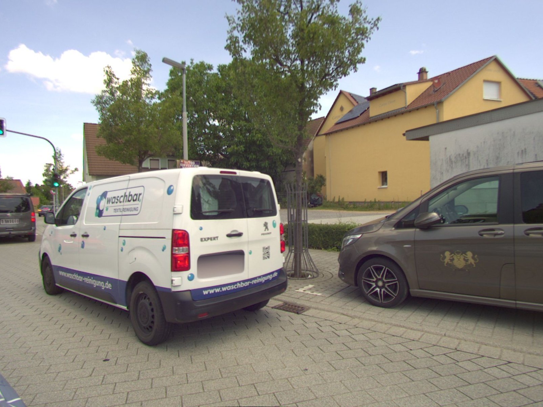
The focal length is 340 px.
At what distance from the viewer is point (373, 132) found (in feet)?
87.3

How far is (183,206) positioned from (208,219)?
0.44 m

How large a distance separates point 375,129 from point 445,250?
23.7 metres

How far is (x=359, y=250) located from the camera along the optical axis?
498 cm

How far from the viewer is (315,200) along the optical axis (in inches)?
156

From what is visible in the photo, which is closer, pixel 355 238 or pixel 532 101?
pixel 355 238

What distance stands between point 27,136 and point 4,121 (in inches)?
52.4

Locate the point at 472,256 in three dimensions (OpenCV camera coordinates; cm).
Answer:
(237, 61, 412)

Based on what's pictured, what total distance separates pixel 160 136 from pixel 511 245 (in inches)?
385

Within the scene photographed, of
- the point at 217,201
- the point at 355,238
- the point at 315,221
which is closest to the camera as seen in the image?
the point at 217,201

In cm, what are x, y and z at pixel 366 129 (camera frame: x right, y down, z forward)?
(754, -570, 2729)

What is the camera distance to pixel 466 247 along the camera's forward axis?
13.7ft

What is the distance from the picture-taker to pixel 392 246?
470cm

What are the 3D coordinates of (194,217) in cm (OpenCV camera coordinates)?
(-71, 13, 311)

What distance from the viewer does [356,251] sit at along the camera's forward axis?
5.07m

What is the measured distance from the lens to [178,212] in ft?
10.7

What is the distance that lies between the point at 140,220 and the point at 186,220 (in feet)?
2.65

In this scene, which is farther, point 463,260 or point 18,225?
point 18,225

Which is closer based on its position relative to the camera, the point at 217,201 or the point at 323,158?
the point at 217,201

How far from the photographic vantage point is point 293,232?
3400 millimetres

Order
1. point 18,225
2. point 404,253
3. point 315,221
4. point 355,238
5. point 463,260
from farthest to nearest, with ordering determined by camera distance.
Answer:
point 18,225 > point 355,238 > point 404,253 > point 463,260 > point 315,221

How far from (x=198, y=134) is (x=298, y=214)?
2657cm

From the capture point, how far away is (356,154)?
28103 millimetres
